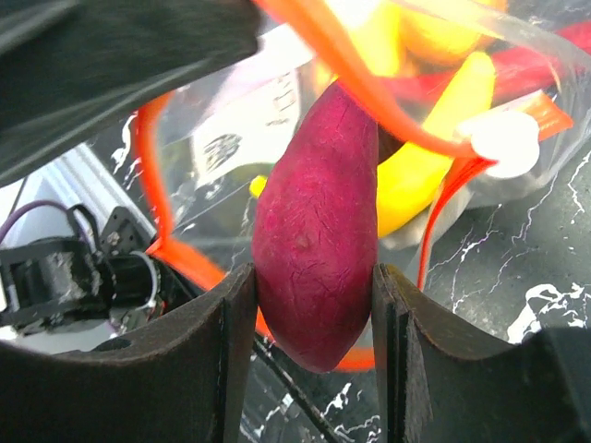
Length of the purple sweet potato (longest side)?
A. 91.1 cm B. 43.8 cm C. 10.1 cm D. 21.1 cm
C. 10.1 cm
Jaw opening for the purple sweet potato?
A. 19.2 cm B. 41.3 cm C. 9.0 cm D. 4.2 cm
D. 4.2 cm
